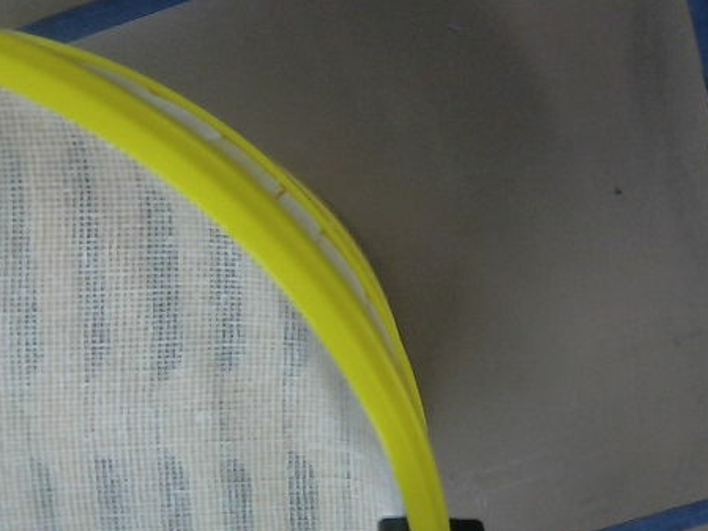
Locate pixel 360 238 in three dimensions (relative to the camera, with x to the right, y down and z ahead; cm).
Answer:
(0.2, -0.9, 26.0)

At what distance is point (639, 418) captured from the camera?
0.867 ft

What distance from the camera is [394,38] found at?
0.251 metres

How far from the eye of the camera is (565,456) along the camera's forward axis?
0.268 meters

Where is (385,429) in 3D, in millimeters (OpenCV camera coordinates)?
(5, 28, 126)

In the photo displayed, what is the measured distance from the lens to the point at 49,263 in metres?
0.170

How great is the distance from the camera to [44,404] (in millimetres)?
177

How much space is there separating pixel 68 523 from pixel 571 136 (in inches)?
7.68

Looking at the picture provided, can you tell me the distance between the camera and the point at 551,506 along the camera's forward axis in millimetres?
270

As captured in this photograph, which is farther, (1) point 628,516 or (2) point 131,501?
(1) point 628,516

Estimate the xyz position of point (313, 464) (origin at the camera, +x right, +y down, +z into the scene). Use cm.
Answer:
(-1.0, 4.7, 17.1)

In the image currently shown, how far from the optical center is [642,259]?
25.7 cm

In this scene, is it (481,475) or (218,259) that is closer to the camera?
(218,259)

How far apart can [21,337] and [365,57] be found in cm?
14.3

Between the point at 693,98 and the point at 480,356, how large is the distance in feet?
0.376

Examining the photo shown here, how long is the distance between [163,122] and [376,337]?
0.049 meters

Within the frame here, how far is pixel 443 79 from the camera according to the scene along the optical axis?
0.826 ft

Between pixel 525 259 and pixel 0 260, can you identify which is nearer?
pixel 0 260

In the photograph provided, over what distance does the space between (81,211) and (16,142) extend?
0.020 meters

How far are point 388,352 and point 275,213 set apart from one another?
0.032 meters

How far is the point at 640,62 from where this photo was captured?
248 millimetres
